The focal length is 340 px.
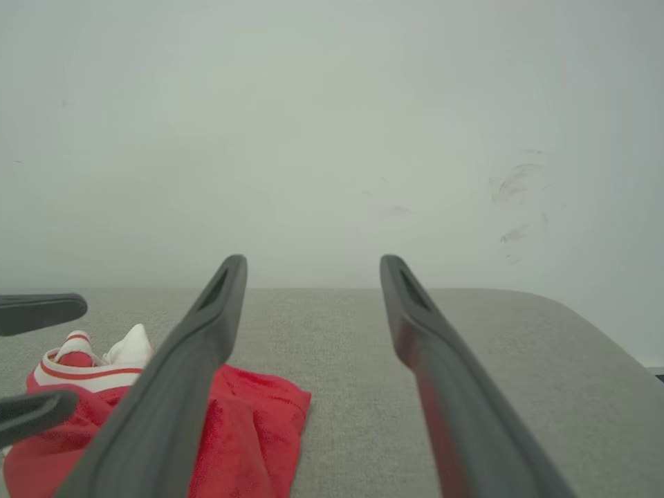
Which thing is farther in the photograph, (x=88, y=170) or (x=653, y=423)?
(x=88, y=170)

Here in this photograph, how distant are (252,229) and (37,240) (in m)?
0.41

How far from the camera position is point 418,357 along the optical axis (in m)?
0.08

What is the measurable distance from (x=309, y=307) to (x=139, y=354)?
0.20 metres

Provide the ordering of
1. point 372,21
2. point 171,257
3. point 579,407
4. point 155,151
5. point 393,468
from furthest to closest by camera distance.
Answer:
1. point 171,257
2. point 155,151
3. point 372,21
4. point 579,407
5. point 393,468

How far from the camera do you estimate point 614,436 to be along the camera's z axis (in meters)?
0.26

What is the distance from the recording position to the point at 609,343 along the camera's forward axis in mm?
376

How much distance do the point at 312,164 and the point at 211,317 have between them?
50.1 centimetres

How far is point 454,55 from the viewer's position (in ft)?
1.65

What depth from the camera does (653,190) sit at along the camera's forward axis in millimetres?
590

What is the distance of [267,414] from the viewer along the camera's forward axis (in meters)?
0.24

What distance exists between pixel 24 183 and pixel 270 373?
0.60 meters

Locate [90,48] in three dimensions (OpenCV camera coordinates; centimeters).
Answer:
(-37.2, -31.1, 48.0)

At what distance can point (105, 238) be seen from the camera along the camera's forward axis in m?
0.59

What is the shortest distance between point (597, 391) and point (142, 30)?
71.3cm

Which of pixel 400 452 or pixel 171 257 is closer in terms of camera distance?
pixel 400 452

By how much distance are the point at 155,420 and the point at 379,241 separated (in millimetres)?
568

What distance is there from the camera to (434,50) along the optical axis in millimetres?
500

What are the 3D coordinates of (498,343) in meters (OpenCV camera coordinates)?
(0.173, 0.099, 0.361)

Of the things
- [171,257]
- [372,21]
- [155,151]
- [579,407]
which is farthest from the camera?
[171,257]

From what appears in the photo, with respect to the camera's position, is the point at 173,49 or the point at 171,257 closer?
the point at 173,49

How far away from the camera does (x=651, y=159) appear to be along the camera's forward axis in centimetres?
56.9

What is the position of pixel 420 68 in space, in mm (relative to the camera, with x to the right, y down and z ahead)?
(132, -271, 508)
